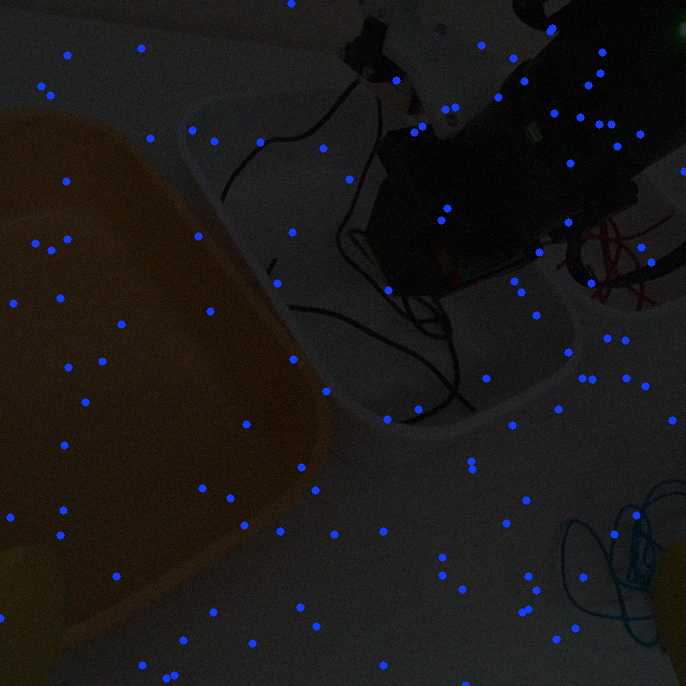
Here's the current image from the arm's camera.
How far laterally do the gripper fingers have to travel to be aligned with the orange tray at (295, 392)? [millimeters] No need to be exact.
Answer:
left by 27 mm
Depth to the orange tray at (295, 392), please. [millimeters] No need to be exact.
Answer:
260 mm
